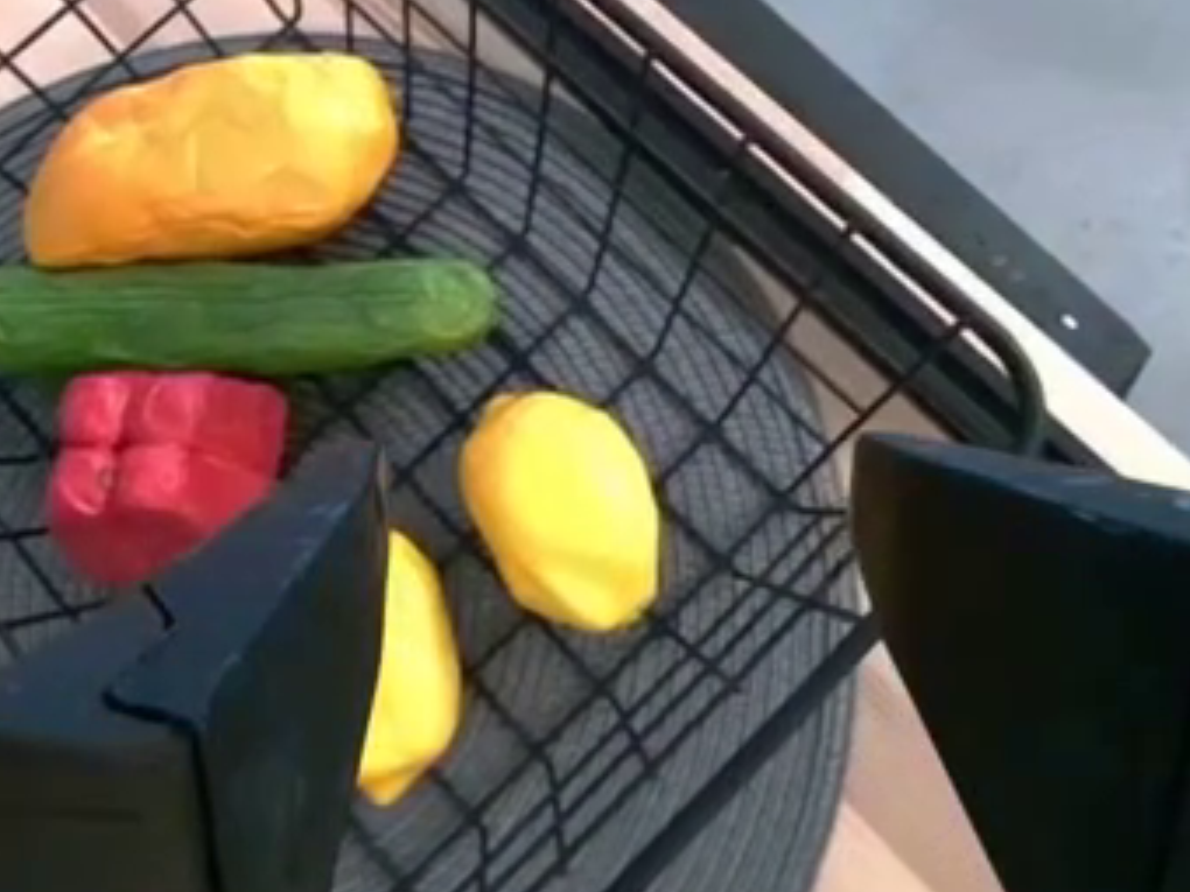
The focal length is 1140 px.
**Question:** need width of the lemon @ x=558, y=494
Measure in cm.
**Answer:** About 4.5 cm, judging by the image.

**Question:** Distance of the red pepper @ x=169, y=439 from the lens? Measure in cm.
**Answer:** I'd say 29.2 cm.

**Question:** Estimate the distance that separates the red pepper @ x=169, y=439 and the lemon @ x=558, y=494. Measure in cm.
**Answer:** My estimate is 10.2 cm.

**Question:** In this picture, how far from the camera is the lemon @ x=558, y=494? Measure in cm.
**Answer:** Around 29.8 cm.

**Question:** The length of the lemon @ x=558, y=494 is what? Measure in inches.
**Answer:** Around 2.6 in, longest side.

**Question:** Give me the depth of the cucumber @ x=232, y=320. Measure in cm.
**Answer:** I'd estimate 33.0 cm.

